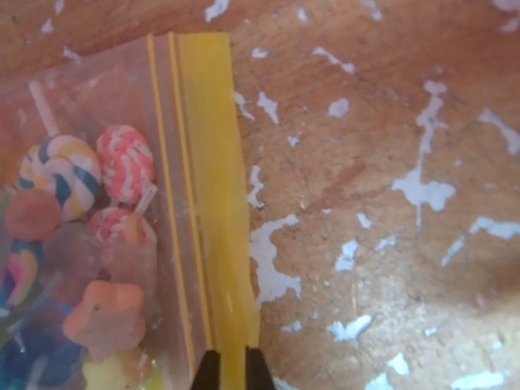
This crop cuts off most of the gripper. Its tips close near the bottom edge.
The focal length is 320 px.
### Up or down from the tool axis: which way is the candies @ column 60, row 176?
Up.

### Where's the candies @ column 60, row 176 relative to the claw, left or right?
Left.

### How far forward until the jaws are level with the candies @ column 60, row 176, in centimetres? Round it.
3 cm.

